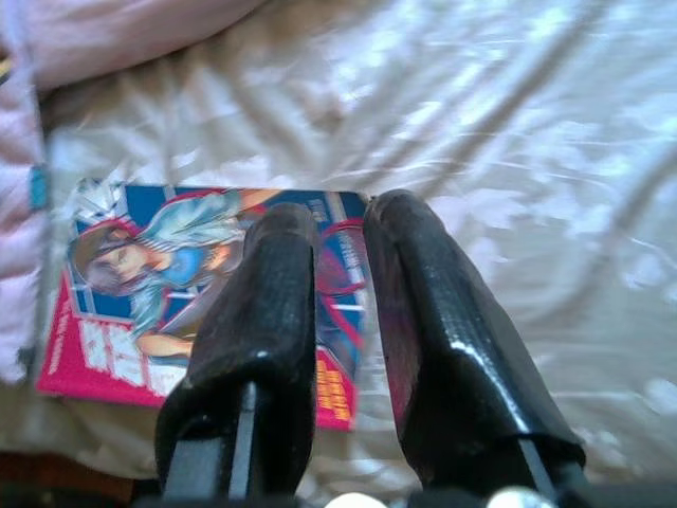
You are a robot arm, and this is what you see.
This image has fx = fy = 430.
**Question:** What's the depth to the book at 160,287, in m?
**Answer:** roughly 0.284 meters

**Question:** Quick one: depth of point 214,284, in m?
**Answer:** roughly 0.279 meters

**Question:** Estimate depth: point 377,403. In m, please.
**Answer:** roughly 0.266 meters

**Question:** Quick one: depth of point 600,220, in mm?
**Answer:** roughly 277 millimeters

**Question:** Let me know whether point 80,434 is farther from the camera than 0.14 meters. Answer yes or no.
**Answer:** yes

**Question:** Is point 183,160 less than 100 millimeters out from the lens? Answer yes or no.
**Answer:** no

